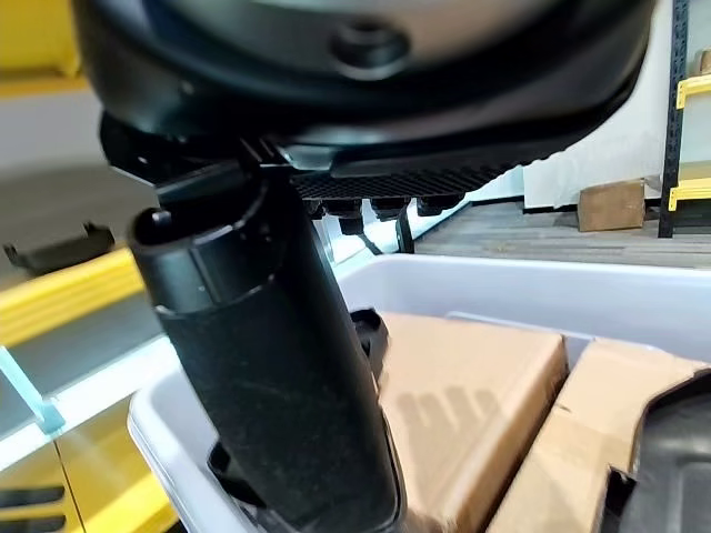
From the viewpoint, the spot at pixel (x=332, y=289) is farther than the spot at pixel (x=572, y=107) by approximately 0.024 metres.
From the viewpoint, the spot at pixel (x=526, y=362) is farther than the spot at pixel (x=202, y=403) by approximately 0.254 metres.
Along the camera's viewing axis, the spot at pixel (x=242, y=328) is 0.063 metres out.
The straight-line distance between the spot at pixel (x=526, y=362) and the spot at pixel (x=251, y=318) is 0.334 metres.
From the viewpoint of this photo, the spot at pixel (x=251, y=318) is 0.063 metres away.
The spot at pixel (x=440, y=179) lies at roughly 0.069 metres from the camera.
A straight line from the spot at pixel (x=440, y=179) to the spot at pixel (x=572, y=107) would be 0.024 metres long.
